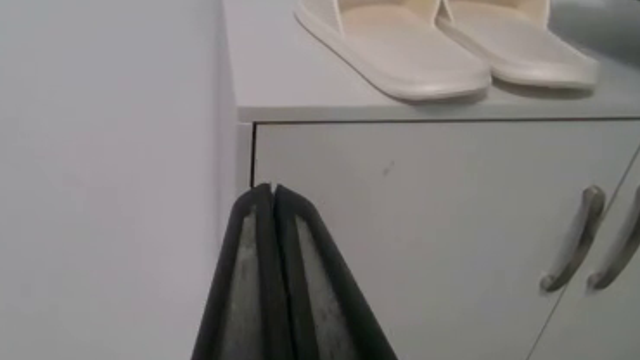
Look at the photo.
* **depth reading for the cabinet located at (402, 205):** 33 cm
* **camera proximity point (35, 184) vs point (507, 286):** Point (507, 286)
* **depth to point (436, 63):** 31 cm
